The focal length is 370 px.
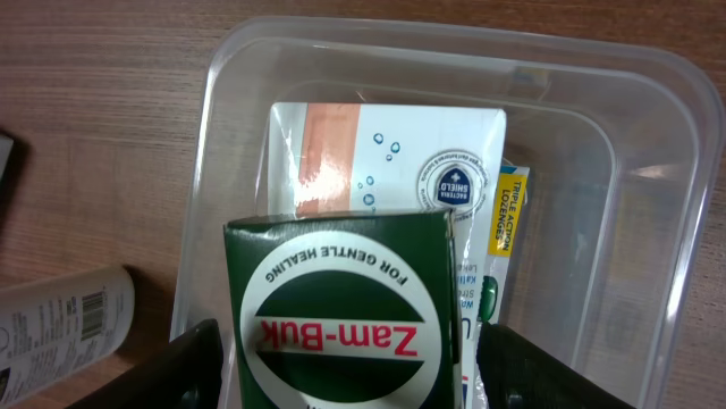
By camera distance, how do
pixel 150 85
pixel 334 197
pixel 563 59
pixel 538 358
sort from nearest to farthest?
pixel 538 358, pixel 334 197, pixel 563 59, pixel 150 85

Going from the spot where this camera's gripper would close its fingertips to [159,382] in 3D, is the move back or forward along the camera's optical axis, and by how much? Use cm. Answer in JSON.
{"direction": "back", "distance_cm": 3.1}

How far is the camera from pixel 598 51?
0.178 metres

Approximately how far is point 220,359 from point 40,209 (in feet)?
0.792

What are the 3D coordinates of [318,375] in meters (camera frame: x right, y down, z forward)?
(-0.011, 0.047, 0.099)

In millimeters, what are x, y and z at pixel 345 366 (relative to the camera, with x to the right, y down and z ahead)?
(-4, 44, 99)

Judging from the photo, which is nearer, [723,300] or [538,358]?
[538,358]

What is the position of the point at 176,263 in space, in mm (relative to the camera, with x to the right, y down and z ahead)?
(-114, 37, 228)

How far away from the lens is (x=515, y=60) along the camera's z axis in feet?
0.608

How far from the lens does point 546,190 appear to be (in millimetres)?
185

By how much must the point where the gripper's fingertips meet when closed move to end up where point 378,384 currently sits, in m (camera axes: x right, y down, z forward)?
(0.005, 0.013, 0.003)

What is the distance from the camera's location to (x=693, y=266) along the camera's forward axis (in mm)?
173

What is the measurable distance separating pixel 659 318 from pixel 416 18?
0.634 feet

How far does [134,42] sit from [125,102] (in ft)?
0.125

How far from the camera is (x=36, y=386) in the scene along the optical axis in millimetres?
181

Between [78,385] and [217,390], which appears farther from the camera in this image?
[78,385]

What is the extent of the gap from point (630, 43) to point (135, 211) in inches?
11.43

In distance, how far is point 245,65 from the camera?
215 millimetres

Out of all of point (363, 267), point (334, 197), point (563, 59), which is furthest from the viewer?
point (563, 59)

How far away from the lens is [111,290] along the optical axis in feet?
0.709

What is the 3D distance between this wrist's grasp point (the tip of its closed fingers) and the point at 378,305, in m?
0.010

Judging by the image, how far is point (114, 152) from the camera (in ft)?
0.770

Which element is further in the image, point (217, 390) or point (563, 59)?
point (563, 59)

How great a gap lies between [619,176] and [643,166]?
11 millimetres

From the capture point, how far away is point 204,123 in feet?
0.723

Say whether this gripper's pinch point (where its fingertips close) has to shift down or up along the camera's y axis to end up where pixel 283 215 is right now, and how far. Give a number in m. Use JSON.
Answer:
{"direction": "up", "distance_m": 0.031}

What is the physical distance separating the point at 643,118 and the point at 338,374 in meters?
0.183
